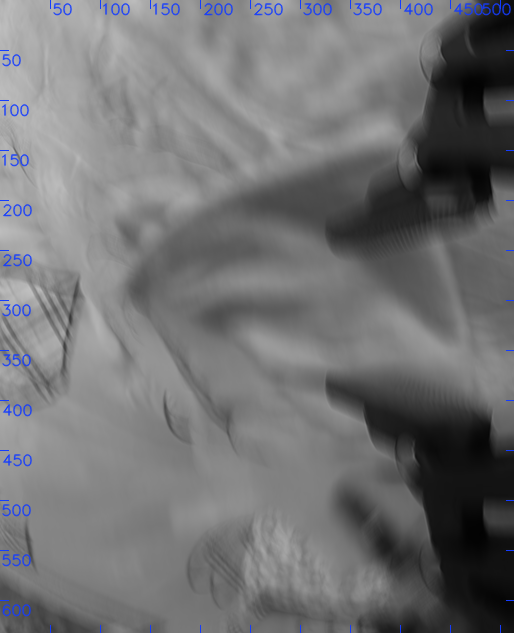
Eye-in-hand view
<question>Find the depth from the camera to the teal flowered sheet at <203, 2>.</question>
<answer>14.3 centimetres</answer>
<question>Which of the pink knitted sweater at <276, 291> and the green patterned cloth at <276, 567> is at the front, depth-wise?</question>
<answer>The pink knitted sweater</answer>
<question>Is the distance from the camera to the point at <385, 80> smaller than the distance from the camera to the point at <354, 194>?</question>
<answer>Yes</answer>
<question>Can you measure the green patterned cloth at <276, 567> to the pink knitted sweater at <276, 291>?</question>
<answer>64.9 centimetres</answer>
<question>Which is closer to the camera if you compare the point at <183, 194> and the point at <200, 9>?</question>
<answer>The point at <200, 9></answer>
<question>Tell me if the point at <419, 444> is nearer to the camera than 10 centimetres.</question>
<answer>Yes</answer>
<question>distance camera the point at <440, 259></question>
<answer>17.6 centimetres</answer>
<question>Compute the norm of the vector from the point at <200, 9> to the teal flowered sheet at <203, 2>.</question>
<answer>0.5 centimetres</answer>
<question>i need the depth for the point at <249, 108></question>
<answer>18.3 centimetres</answer>
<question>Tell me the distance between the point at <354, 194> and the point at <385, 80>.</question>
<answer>5.7 centimetres</answer>
